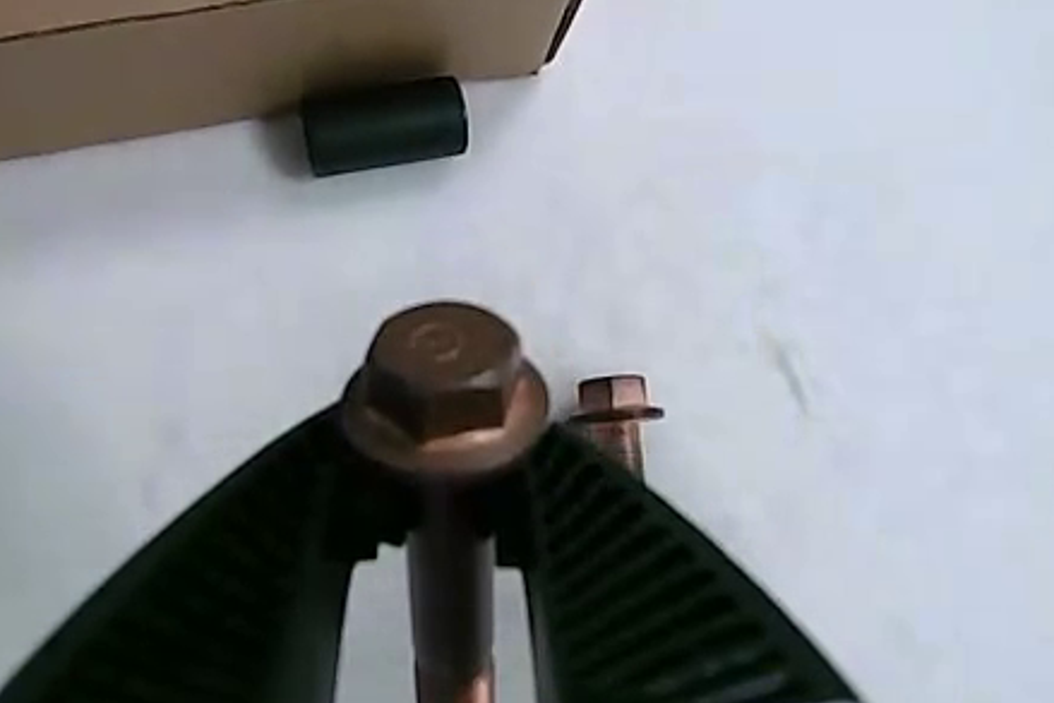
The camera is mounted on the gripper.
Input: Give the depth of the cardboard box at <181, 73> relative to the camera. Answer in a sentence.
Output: Measured from the camera, the cardboard box at <181, 73> is 26.7 cm away.
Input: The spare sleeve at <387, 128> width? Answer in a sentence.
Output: From the image, the width of the spare sleeve at <387, 128> is estimated at 2.2 cm.
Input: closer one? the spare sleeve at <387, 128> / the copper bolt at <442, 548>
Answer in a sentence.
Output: Between the spare sleeve at <387, 128> and the copper bolt at <442, 548>, the one more in the foreground is the copper bolt.
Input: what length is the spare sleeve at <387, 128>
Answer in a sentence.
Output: In real life, the spare sleeve at <387, 128> is about 4.4 cm long.
